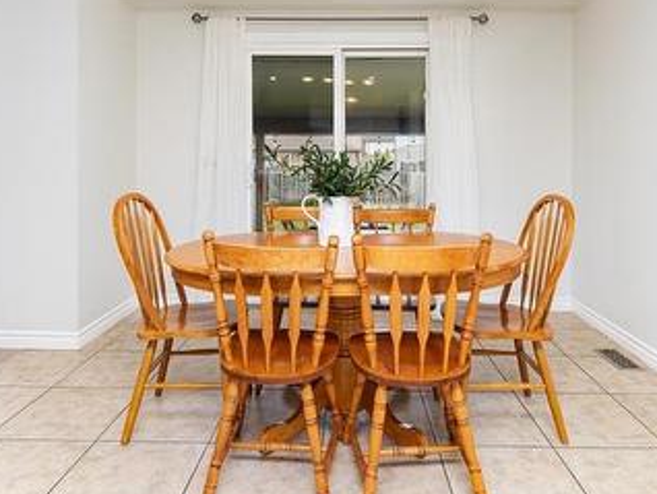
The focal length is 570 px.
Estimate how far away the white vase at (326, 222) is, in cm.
237.9
